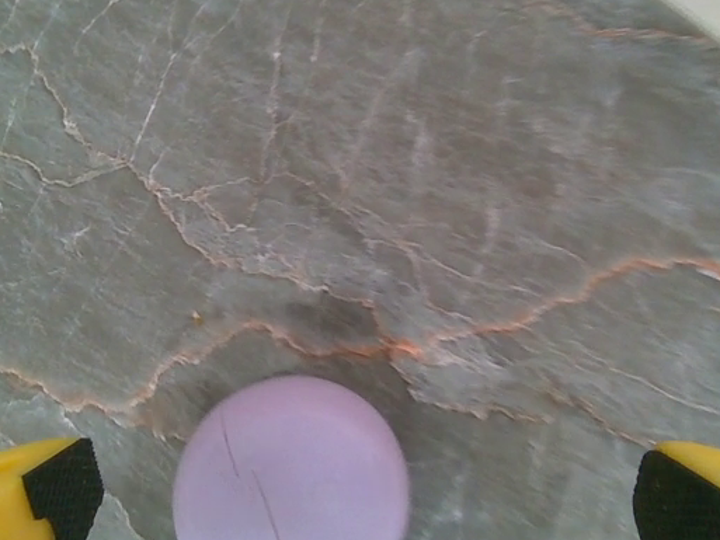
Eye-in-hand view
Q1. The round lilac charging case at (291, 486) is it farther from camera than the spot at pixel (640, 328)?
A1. No

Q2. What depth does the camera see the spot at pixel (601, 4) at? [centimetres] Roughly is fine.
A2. 14 cm

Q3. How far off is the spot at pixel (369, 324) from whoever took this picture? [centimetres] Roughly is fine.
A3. 13 cm

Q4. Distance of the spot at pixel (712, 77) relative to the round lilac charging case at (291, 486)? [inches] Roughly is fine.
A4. 6 in

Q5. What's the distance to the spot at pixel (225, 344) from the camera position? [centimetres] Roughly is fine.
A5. 13 cm

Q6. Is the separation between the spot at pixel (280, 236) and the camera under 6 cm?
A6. No

